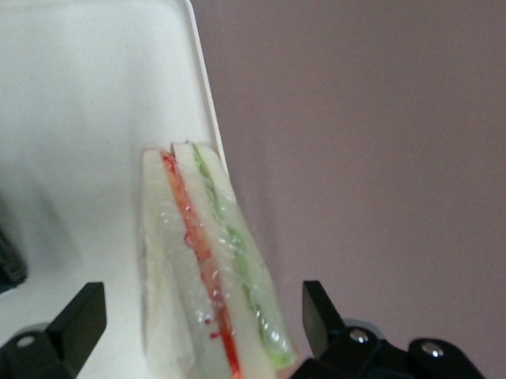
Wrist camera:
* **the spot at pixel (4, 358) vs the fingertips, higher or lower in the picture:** lower
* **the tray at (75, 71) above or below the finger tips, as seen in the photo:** above
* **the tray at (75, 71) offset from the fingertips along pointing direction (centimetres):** 8
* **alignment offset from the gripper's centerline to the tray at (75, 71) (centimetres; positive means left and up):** (+9, +11)
